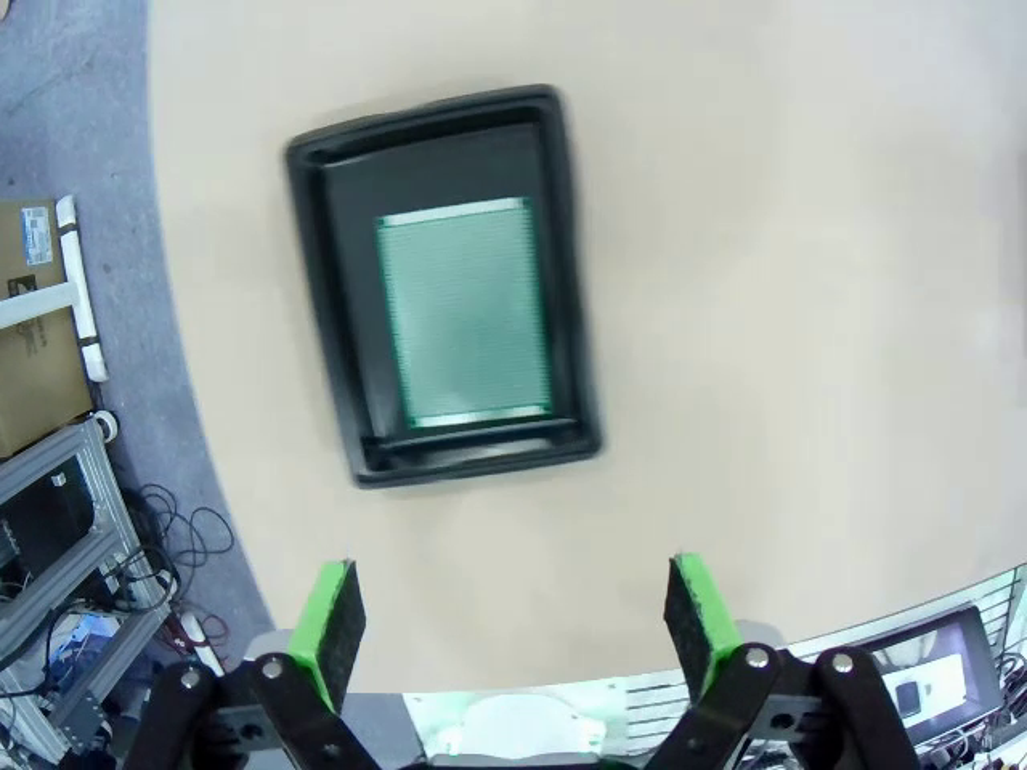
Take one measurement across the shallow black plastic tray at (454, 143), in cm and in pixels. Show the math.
Actual span ~ 13.2 cm
Opposite edges: (314, 312), (576, 268)
Apparent span = sqrt((576 - 314)**2 + (312 - 268)**2) = 266 px
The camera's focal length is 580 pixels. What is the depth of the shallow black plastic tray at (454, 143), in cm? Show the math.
Distance = focal length * actual span / apparent span = 580 * 13.2 / 266 = 28.8 cm
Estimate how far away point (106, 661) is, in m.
1.054
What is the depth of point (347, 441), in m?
0.301
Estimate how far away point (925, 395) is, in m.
0.316
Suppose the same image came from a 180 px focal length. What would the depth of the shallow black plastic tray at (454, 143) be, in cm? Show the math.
Distance = focal length * actual span / apparent span = 180 * 13.2 / 266 = 8.9 cm
